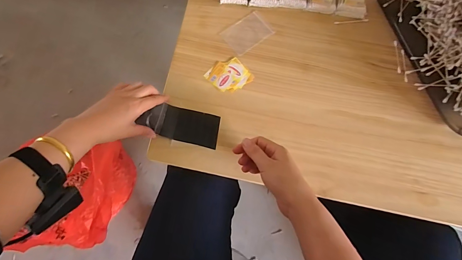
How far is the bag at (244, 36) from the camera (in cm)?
60.1
